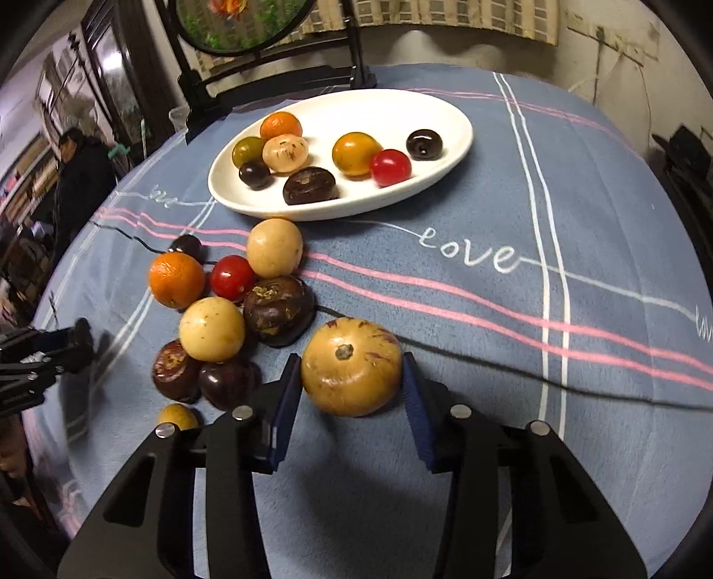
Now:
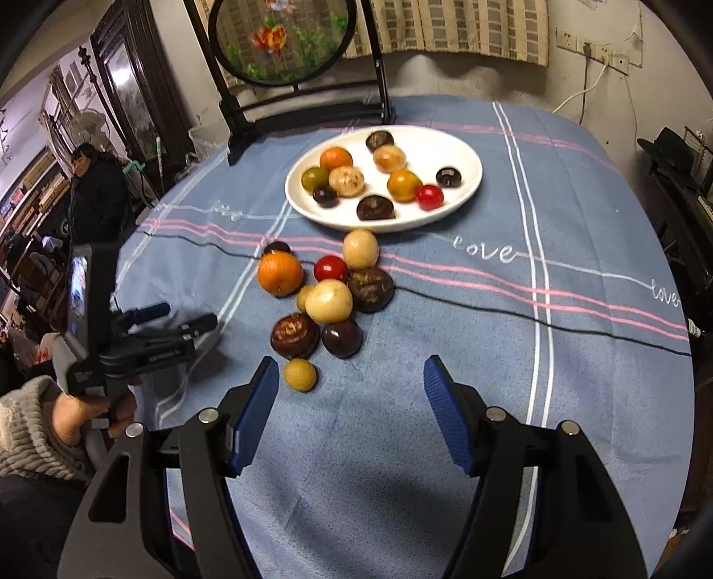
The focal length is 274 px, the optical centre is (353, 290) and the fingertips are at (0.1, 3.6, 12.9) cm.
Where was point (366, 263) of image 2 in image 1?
[276, 270]
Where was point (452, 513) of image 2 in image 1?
out of view
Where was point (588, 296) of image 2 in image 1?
[625, 336]
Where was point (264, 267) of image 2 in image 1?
[153, 272]
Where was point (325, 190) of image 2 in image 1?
[254, 165]
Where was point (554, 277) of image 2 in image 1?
[579, 301]
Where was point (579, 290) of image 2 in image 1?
[613, 325]
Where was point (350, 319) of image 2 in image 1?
[239, 357]
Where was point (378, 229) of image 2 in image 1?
[302, 216]
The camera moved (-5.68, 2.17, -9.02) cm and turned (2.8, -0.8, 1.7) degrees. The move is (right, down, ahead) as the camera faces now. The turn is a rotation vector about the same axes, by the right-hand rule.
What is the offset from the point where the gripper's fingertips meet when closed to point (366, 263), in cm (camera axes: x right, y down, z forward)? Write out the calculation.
Same point in image 1: (276, 270)
Lens distortion: small
Corrected for the turn = (276, 270) rotated by (-2.8, 0.8, -1.7) degrees = (280, 286)
Shift in x = 280 - 366 = -86 px
Pixels from centre = 280 - 353 = -73 px
Depth = (focal length * move right - pixels from centre * move ahead) / shift = (274 * (-5.68) - (-73) * (-9.02)) / (-86) = (-1556.32 - 658.46) / (-86) = -2214.78 / (-86) = 25.8 cm
Right of the camera = (x - centre x) * depth / focal length = (366 - 353) * 25.8 / 274 = 1.2 cm
Down from the camera = (y - centre y) * depth / focal length = (263 - 290) * 25.8 / 274 = -2.5 cm
From the fingertips = (right, down, depth) - fingertips = (1.2, -2.5, 25.8) - (0.1, 3.6, 12.9) = (1.1, -6.1, 12.9) cm
Is that point where the fingertips would close? no
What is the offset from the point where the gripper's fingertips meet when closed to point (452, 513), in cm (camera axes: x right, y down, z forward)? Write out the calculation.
Same point in image 1: out of view, so can't triangulate
Depth by eye: about 12.9 cm
Right of the camera: about 6.6 cm
Down from the camera: about 14.9 cm
From the fingertips = (right, down, depth) - fingertips = (6.6, 14.9, 12.9) - (0.1, 3.6, 12.9) = (6.5, 11.3, 0.0) cm
Is that point where the fingertips would close? no
